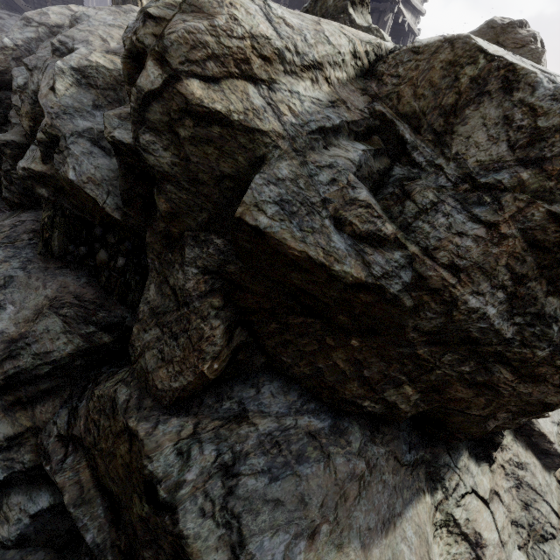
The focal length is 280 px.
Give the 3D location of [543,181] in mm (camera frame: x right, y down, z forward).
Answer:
(2068, -772, 2195)

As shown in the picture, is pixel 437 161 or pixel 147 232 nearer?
pixel 437 161

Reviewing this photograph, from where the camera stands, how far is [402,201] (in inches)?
91.4

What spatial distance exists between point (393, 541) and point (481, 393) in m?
1.64

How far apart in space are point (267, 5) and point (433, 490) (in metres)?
5.43

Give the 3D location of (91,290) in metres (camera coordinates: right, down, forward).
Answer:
(-2.53, 0.13, 3.75)

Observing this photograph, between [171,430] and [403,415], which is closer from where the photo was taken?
[171,430]

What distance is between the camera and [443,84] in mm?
2344

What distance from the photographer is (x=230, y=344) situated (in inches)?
111

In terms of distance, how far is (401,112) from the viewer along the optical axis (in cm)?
251

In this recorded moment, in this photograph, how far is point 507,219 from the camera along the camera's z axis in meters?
2.13

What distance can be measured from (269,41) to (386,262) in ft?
6.41

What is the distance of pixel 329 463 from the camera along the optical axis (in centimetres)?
269

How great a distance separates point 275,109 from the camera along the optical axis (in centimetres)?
220

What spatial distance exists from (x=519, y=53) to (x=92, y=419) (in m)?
6.19

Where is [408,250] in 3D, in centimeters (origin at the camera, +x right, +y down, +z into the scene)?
(101, -23, 221)

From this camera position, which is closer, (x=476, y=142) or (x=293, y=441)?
(x=476, y=142)

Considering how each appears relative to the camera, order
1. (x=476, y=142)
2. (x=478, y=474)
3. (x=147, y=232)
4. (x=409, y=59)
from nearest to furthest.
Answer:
(x=476, y=142), (x=409, y=59), (x=147, y=232), (x=478, y=474)

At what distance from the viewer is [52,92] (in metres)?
3.53

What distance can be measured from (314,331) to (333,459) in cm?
127

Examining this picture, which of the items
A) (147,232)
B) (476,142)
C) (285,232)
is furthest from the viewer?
(147,232)

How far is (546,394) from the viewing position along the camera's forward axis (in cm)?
266

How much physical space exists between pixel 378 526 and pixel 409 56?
14.0 ft
